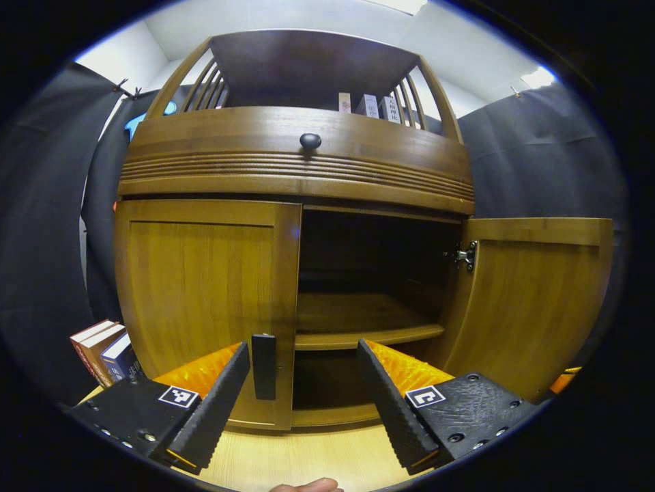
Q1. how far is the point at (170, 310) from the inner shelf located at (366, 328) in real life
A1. It's about 30.0 cm.

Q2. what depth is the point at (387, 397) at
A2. Depth: 7.7 cm.

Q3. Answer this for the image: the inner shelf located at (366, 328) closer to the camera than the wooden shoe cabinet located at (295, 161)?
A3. No.

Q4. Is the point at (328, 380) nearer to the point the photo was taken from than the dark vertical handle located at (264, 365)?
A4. No.

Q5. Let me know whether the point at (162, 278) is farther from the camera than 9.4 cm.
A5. Yes.

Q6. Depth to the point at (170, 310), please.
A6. Its depth is about 22.8 cm.

